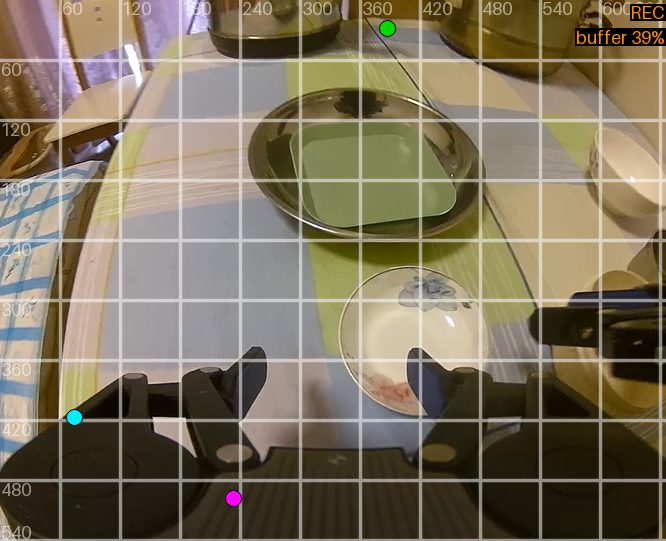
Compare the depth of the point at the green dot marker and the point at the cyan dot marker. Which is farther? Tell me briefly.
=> It would be the point at the green dot marker.
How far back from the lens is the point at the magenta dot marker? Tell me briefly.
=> The point at the magenta dot marker sits about 4.7cm away.
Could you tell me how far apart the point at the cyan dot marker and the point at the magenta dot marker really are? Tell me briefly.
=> approx 4.7cm
